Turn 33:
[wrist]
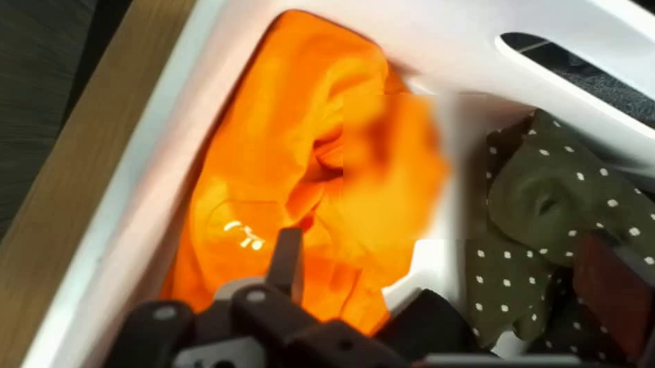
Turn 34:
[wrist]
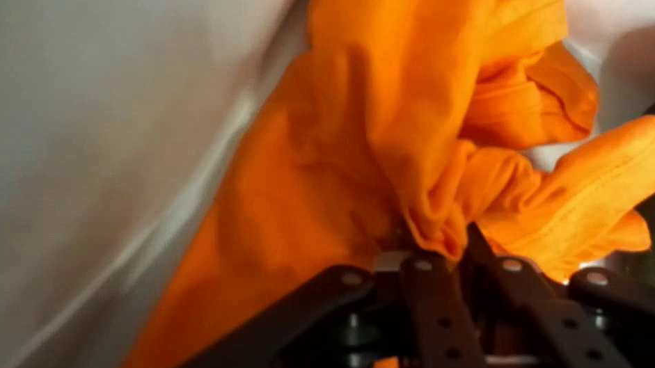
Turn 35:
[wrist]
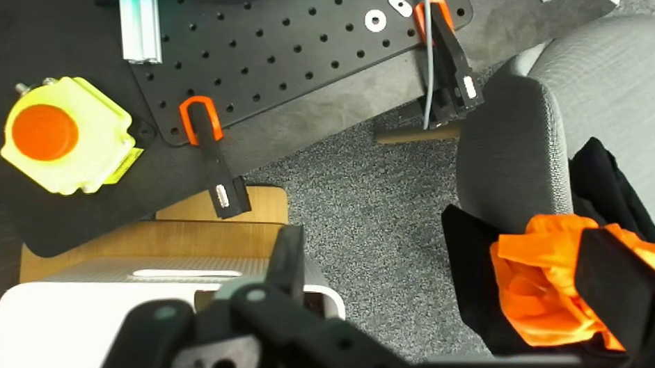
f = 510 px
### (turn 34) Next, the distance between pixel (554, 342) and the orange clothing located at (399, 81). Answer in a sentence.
As the crow flies, pixel (554, 342) to the orange clothing located at (399, 81) is 78mm.

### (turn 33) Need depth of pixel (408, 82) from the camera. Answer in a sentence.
Relative to the camera, pixel (408, 82) sits at a depth of 276mm.

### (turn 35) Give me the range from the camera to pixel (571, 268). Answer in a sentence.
The scene depth at pixel (571, 268) is 459mm.

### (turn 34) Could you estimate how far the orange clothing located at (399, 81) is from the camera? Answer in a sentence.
The orange clothing located at (399, 81) has a depth from the camera of 141mm.

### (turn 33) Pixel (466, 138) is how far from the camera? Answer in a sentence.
The z-distance from the camera to pixel (466, 138) is 280mm.

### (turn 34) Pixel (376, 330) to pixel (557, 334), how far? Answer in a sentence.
The vector from pixel (376, 330) to pixel (557, 334) has a length of 43mm.

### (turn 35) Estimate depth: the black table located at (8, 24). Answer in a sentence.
The black table located at (8, 24) appears at a camera distance of 436mm.

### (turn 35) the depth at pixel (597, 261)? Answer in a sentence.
The estimated depth of pixel (597, 261) from the camera is 145mm.

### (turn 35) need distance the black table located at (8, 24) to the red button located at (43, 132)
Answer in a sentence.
The estimated distance from the red button located at (43, 132) to the black table located at (8, 24) is 145mm.

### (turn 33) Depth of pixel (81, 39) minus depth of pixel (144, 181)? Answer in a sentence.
Pixel (81, 39) is more remote from the camera than pixel (144, 181) by 494mm.

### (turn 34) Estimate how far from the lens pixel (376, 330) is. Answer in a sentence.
The camera's distance to pixel (376, 330) comes out to 122mm.

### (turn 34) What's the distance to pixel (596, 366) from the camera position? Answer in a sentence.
The distance between the lens and pixel (596, 366) is 84mm.

